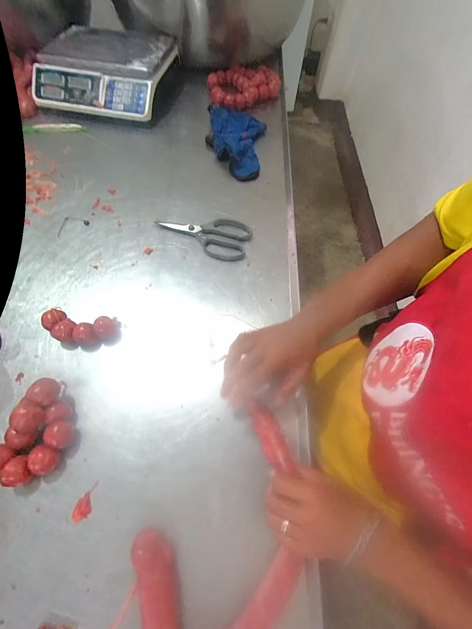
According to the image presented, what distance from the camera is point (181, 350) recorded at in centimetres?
47.2

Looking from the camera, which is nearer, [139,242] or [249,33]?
[139,242]

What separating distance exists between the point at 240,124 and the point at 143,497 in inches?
32.65

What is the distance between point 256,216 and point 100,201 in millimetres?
348

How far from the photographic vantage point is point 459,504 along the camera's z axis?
0.679 ft

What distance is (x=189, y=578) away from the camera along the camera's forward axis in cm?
32.0

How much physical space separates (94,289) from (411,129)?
137.2cm

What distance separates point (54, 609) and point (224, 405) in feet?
0.958

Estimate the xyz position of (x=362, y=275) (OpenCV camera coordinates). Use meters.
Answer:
(0.175, -0.054, 0.377)

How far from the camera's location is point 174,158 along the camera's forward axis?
694mm

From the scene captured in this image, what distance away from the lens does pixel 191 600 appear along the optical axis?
1.010ft

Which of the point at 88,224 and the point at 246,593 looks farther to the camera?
the point at 88,224

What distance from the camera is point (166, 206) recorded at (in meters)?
0.601

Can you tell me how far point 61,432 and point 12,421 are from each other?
0.197 ft

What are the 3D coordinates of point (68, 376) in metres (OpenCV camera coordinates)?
(-0.263, 0.098, 0.427)

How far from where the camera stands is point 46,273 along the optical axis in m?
0.519

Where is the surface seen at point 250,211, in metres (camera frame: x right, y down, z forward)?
(0.031, -0.229, 0.607)

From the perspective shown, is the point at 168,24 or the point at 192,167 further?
the point at 168,24

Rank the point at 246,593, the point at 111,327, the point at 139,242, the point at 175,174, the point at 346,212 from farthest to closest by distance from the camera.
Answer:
the point at 346,212 > the point at 175,174 > the point at 139,242 > the point at 111,327 > the point at 246,593

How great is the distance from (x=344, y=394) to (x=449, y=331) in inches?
9.64

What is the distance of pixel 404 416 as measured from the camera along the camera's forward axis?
24.8 centimetres

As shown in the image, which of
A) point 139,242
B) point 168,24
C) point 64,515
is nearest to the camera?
point 64,515

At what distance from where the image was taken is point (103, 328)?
1.445ft
